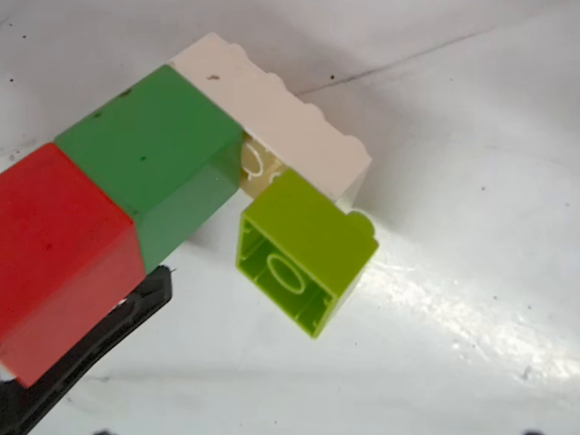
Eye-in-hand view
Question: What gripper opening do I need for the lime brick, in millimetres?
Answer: around 32mm

